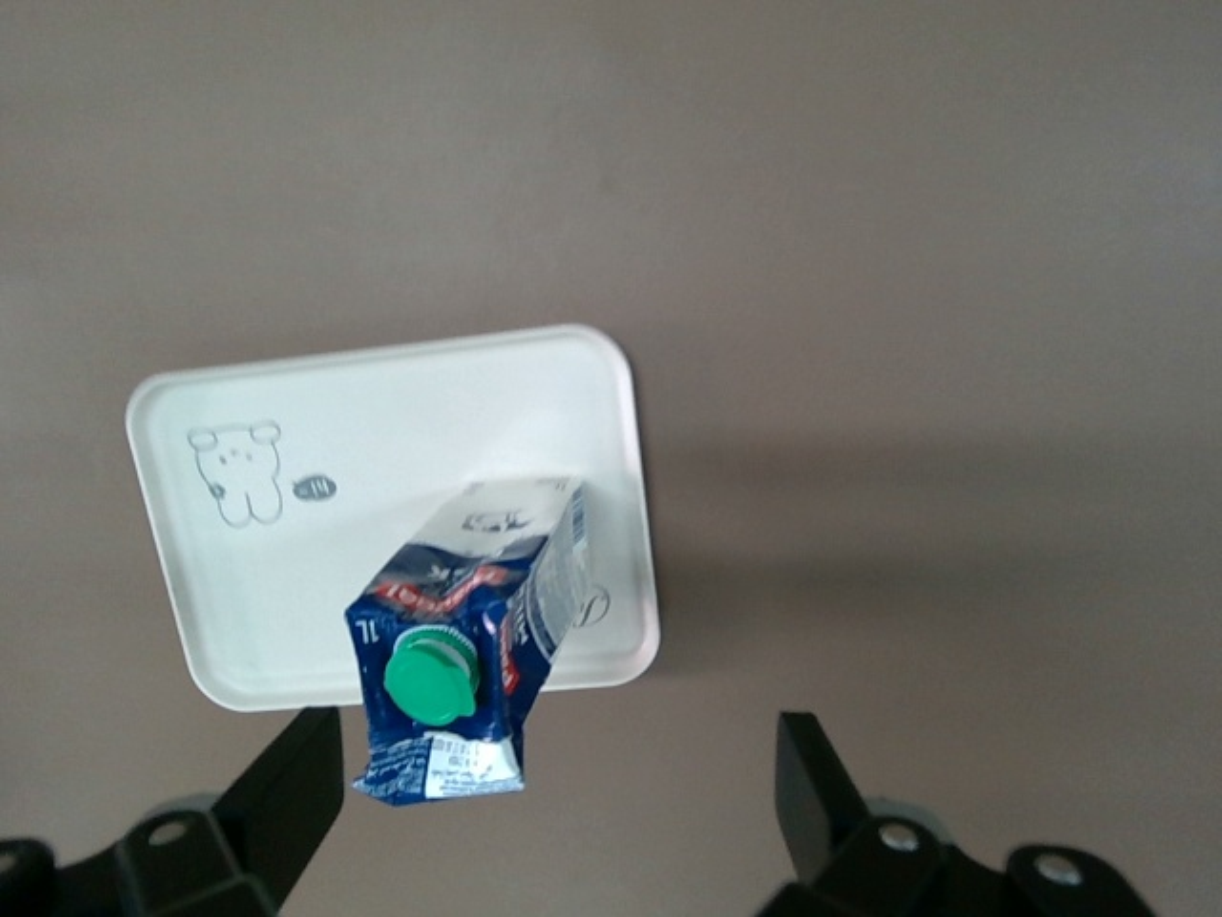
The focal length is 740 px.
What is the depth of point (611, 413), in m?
0.435
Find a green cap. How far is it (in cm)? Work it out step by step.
Position in the image: (430, 679)
Opposite edges: (431, 627), (431, 725)
Size in the image = 725 - 627 = 98 px
Real size ~ 3.4 cm
Distance from the camera = focal length * real size / size in the image = 740 * 3.4 / 98 = 25.7 cm
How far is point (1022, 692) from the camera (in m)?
0.453
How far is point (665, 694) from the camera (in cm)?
47.1
